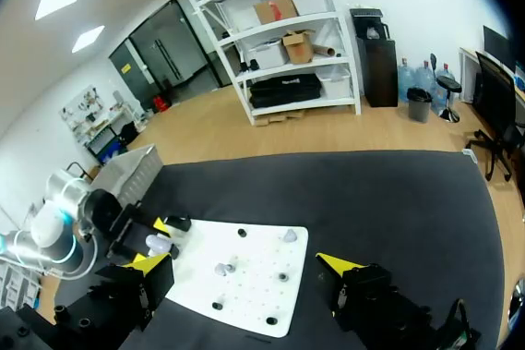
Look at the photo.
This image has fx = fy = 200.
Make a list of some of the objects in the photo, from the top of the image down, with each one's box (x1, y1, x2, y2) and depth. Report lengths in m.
1. cardboard box: [282, 30, 314, 65]; 1.245 m
2. white plastic bin: [249, 38, 289, 69]; 1.386 m
3. white metal shelf: [236, 54, 349, 81]; 1.320 m
4. white plastic bin: [316, 66, 352, 100]; 1.439 m
5. black bag: [250, 74, 321, 108]; 1.789 m
6. white metal shelf: [251, 95, 355, 116]; 1.648 m
7. black bag: [118, 122, 138, 146]; 3.551 m
8. white plastic basket: [91, 145, 163, 207]; 0.466 m
9. white perforated board: [166, 220, 308, 338]; 0.257 m

